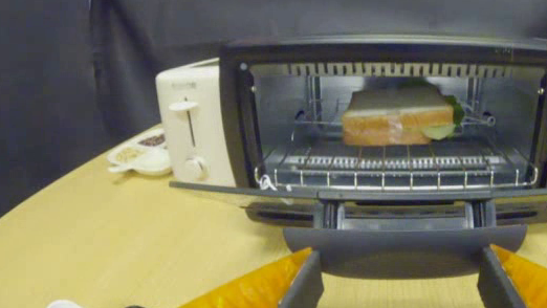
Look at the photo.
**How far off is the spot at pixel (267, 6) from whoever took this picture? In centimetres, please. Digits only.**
68.0

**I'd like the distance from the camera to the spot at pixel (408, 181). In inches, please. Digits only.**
12.4

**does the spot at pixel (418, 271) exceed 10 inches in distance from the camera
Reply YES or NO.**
NO

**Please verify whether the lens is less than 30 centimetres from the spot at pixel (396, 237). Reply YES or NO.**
YES

